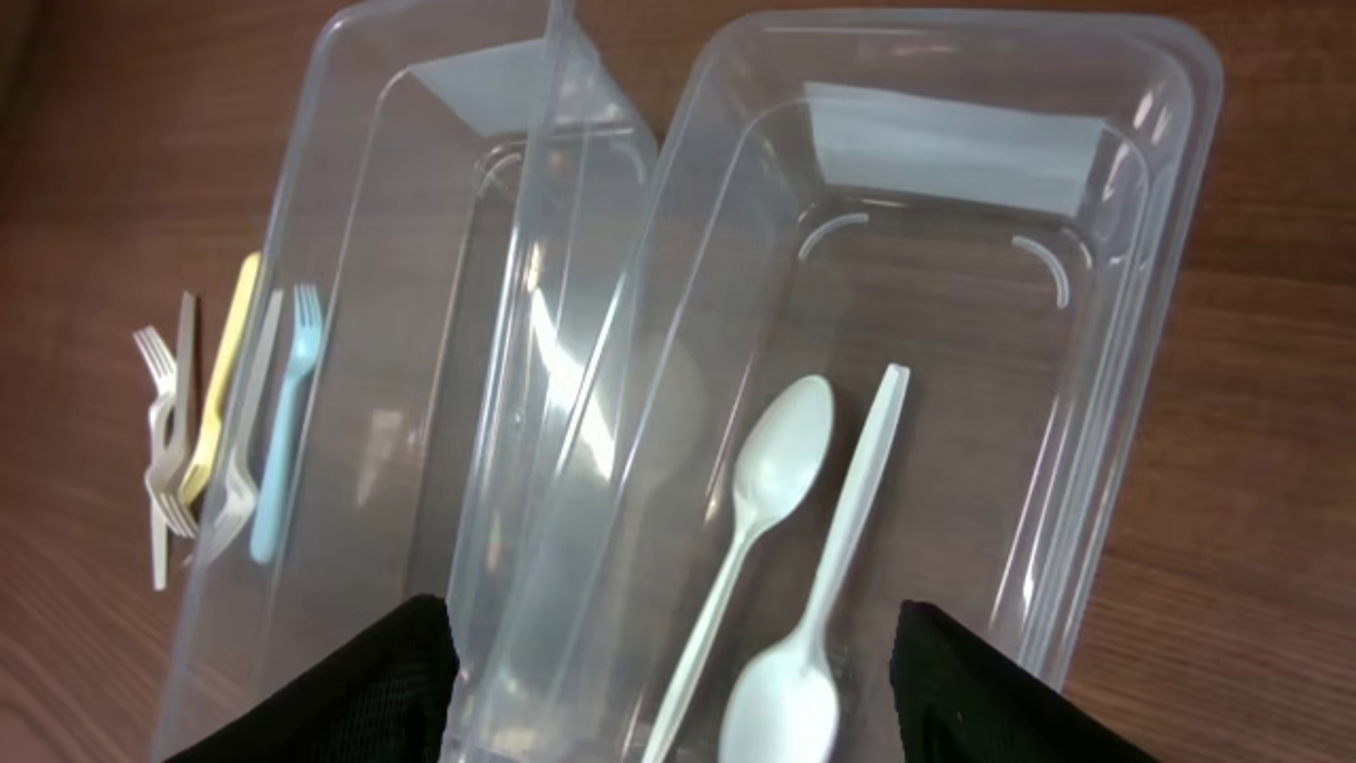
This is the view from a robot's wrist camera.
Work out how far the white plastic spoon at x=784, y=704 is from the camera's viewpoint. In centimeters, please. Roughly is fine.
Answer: Depth: 24 cm.
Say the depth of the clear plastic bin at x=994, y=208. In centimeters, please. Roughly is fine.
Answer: I'd say 25 cm.
